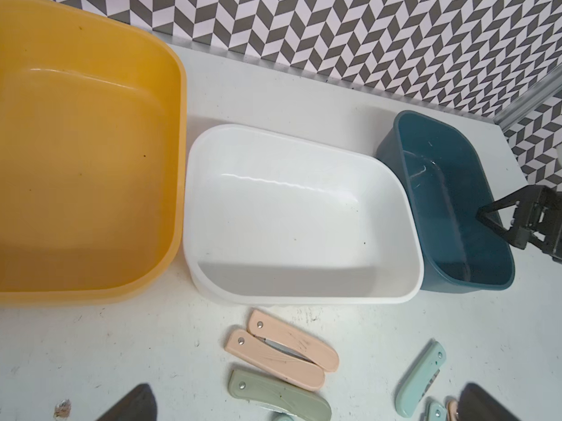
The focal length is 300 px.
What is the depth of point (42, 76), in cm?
30.2
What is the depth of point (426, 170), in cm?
52.6
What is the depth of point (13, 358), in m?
0.22
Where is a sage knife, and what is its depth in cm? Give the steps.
Location: (279, 394)
Opposite edges: (229, 378), (331, 413)
Size in pixels = sqrt((331 - 229)**2 + (413 - 378)**2) = 108 px
Physical size ~ 10.1 cm
Distance from the camera = focal length * physical size / size in pixels = 300 * 10.1 / 108 = 28.1 cm
